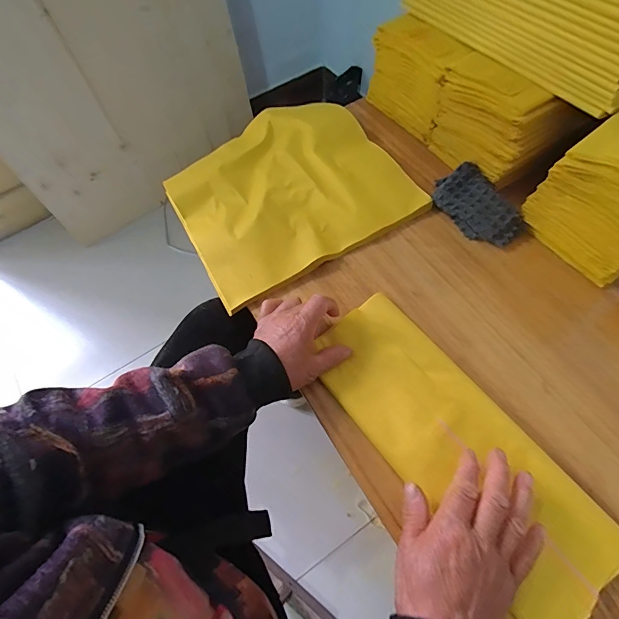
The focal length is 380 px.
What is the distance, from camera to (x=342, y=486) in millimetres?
794

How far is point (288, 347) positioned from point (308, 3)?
1.146 meters

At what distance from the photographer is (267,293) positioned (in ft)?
1.518

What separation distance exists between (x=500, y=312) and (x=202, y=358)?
32.6 cm

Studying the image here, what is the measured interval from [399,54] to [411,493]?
20.64 inches

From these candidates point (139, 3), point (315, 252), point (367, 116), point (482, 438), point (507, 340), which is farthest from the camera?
point (139, 3)

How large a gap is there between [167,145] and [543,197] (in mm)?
934

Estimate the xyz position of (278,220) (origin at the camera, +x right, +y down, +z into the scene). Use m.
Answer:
(-0.040, -0.115, 0.498)

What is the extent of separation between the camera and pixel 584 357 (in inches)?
16.16

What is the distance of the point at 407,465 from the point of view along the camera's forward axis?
355 mm

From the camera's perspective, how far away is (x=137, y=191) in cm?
106.9

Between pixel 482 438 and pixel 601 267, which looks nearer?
pixel 482 438

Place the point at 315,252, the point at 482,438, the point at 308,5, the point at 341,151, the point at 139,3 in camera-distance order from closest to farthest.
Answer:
the point at 482,438
the point at 315,252
the point at 341,151
the point at 139,3
the point at 308,5

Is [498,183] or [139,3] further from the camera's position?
[139,3]

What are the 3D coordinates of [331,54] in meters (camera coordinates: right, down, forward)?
(0.068, -0.794, 1.200)

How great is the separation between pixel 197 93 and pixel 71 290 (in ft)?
2.356

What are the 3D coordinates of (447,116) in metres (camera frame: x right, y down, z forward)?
(0.180, -0.253, 0.502)

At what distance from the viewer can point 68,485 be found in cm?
27.4

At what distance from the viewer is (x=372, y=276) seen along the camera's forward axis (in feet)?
1.539

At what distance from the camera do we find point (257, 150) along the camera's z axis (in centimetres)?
56.0

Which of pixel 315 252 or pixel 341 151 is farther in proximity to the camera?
pixel 341 151

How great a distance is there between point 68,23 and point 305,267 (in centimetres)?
73.8

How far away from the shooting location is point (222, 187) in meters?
0.527
